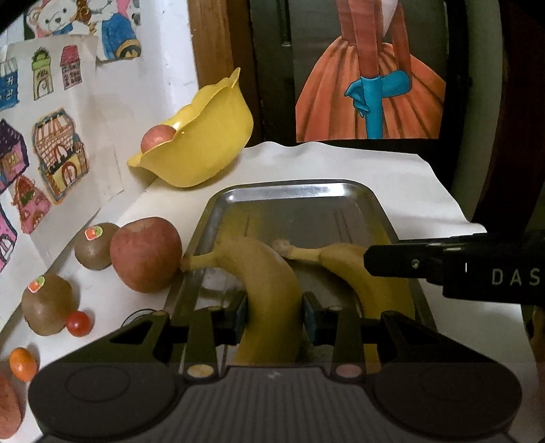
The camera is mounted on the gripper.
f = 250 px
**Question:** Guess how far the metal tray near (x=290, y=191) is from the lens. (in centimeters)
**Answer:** 31.8 cm.

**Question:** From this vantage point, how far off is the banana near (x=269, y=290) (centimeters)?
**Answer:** Looks like 14.4 cm.

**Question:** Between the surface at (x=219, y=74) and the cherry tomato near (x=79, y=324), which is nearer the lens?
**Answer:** Going with the cherry tomato near (x=79, y=324).

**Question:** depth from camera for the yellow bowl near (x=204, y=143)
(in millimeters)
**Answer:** Looks like 291 mm.

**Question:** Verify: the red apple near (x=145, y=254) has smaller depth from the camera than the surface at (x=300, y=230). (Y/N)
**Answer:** Y

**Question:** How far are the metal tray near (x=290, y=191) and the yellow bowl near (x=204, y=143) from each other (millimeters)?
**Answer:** 124 mm or so.

